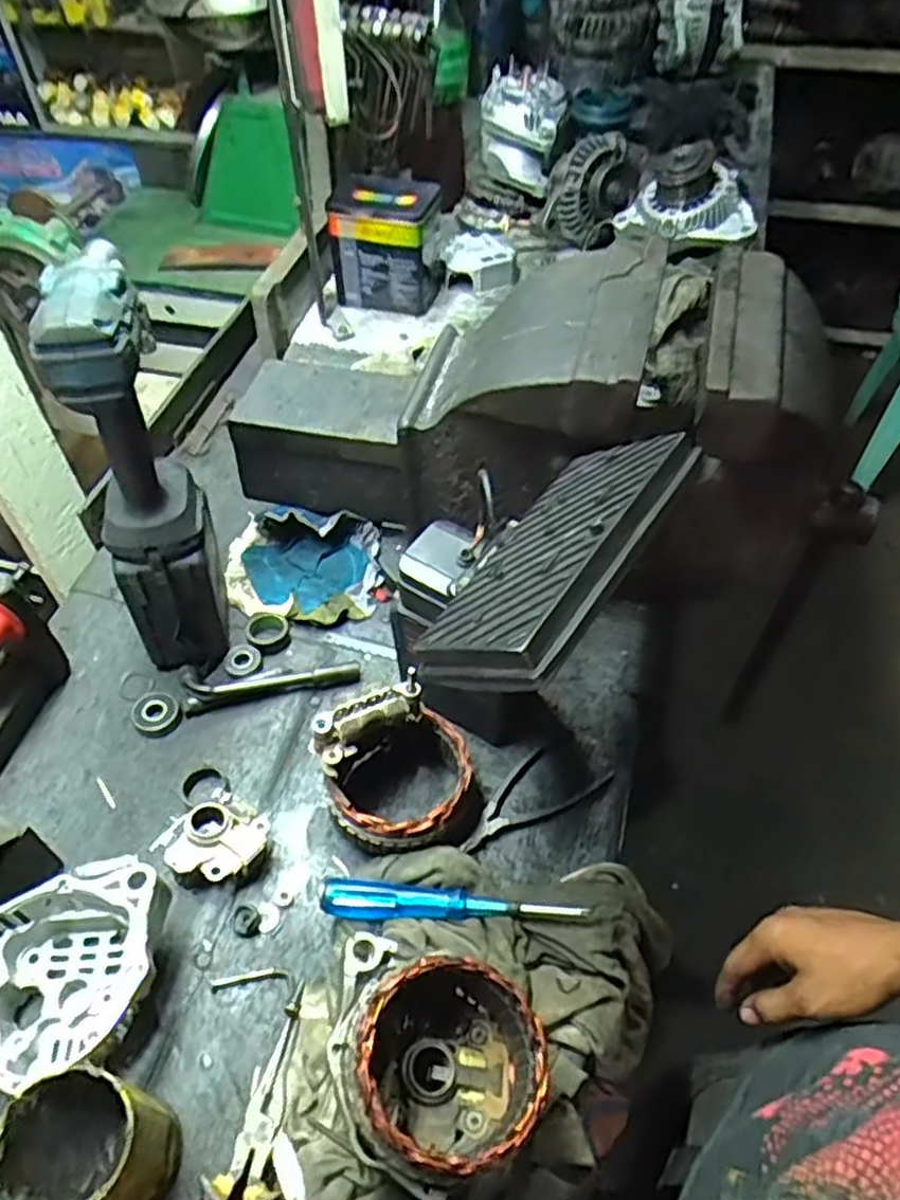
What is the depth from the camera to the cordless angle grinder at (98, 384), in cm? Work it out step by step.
Edge pixels: (71, 260), (200, 674)
True size parallel to the image plane ~ 34.9 cm
Size in the image = sqrt((200 - 71)**2 + (674 - 260)**2) = 434 px
Focal length ~ 760 px
Distance = focal length * true size / size in the image = 760 * 34.9 / 434 = 61.1 cm
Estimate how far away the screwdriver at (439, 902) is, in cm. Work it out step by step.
Edge pixels: (320, 896), (581, 920)
True size parallel to the image plane ~ 19.2 cm
Size in the image = sqrt((581 - 320)**2 + (920 - 896)**2) = 262 px
Distance = focal length * true size / size in the image = 760 * 19.2 / 262 = 55.7 cm
